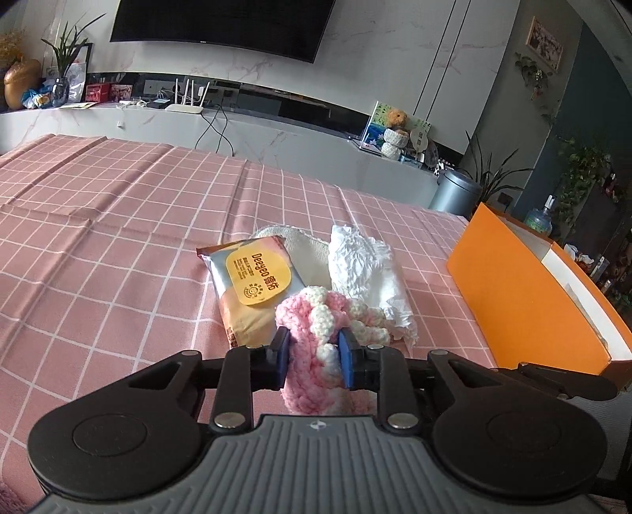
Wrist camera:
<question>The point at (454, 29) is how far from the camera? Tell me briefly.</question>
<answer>From the lens, the point at (454, 29) is about 124.7cm away.</answer>
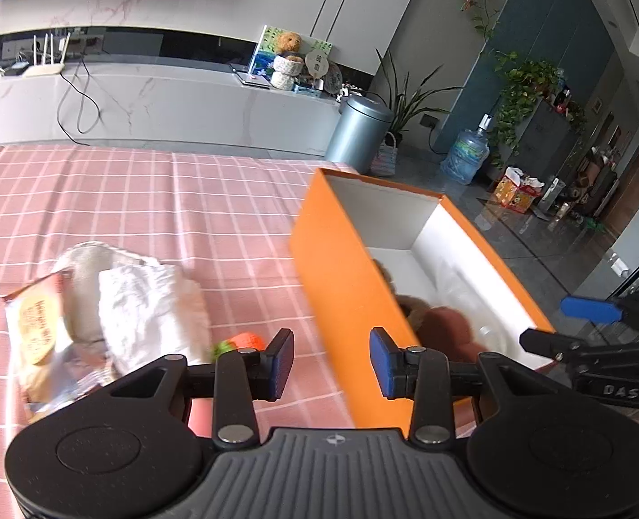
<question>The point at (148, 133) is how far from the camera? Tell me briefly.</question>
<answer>From the lens, the point at (148, 133) is about 129.7cm away.</answer>
